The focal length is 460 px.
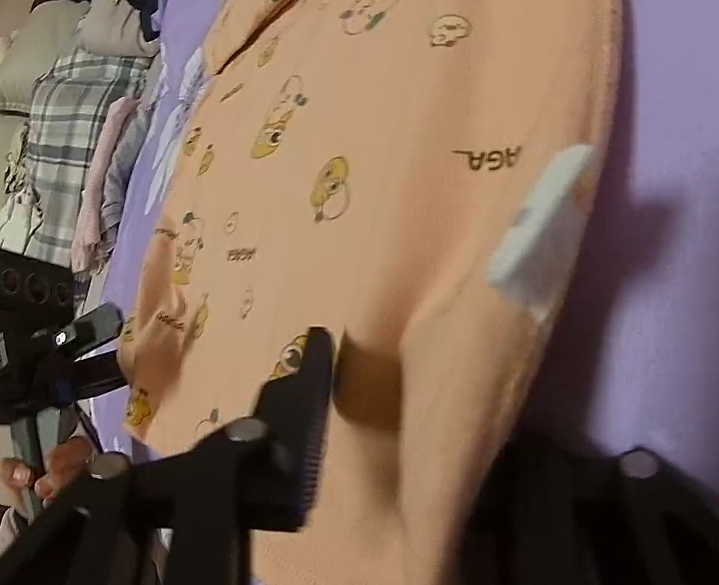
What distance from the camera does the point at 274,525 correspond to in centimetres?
7.4

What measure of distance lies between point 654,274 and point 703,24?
53 mm

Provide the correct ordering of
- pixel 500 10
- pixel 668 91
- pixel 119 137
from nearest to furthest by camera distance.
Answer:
pixel 668 91 → pixel 500 10 → pixel 119 137

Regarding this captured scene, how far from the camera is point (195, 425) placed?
21.5 centimetres

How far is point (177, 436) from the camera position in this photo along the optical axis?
23.0cm

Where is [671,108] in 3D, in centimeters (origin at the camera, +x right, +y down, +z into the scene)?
(6.0, -3.3, 6.9)

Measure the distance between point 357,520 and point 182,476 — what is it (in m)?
0.06

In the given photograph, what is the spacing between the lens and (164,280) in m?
0.30

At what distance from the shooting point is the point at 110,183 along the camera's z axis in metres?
0.64

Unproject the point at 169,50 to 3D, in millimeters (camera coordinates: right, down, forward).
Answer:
(-283, -340, 566)

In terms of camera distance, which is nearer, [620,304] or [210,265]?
[620,304]

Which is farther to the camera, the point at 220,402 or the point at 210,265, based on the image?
the point at 210,265

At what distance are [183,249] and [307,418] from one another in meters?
0.24

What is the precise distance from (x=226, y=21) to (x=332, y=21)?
0.671 feet

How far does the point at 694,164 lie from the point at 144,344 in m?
0.27

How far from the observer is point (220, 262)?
0.758 feet

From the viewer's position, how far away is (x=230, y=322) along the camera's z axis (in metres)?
0.20

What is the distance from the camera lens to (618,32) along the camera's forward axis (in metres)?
0.08

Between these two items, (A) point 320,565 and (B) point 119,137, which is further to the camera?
(B) point 119,137

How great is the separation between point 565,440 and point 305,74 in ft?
0.63

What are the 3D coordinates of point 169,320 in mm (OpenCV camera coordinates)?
(-116, 20, 268)

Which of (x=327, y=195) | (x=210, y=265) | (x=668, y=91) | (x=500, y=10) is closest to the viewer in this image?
(x=668, y=91)

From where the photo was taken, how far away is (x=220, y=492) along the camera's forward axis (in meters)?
0.07
